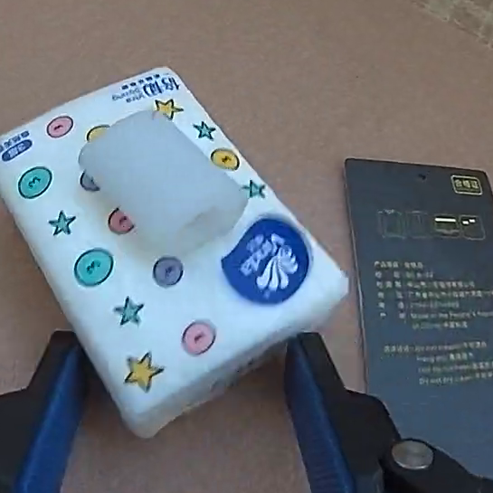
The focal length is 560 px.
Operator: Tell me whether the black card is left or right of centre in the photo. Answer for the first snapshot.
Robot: Right.
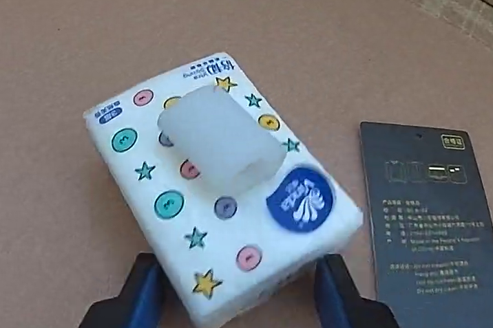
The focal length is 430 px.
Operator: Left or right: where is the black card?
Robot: Right.
